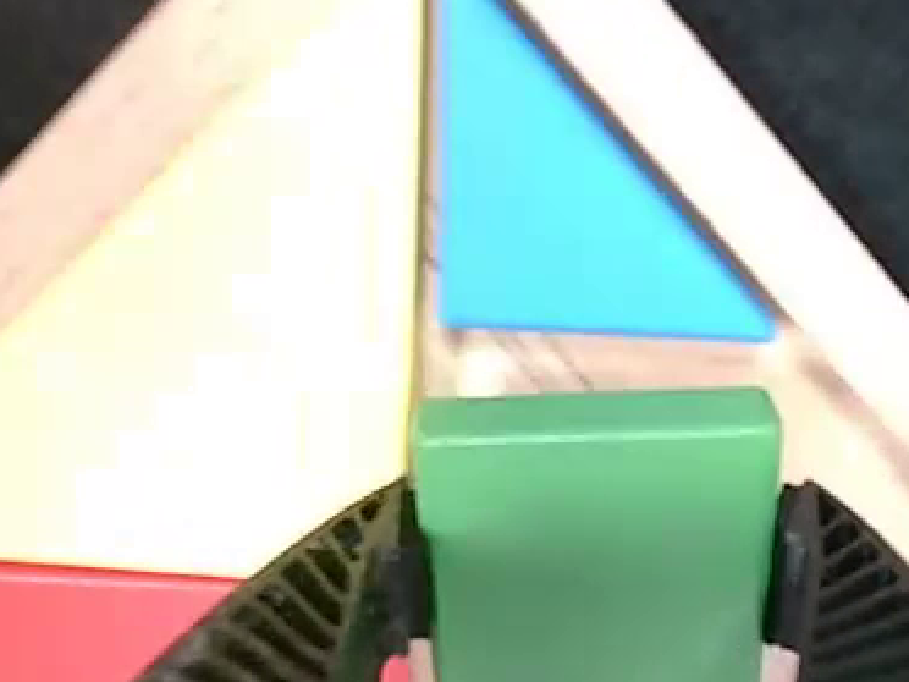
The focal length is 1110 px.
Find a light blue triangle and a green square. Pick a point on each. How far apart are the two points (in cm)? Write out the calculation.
Light blue triangle: at (546, 199), depth ≈ 11.3 cm
Green square: at (595, 551), depth ≈ 11.7 cm
Difference across the image ≈ 3.7 cm
Depth difference = 11.7 − 11.3 = 0.4 cm
Distance = √(difference across the image² + depth difference²) = √(3.7² + 0.4²) = 3.7 cm
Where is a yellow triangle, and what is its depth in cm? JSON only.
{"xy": [206, 367], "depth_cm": 11.9}
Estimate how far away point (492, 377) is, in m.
0.12
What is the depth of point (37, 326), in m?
0.12
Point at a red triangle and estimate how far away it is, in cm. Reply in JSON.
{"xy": [59, 639], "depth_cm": 13.2}
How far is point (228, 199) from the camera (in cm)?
11.2
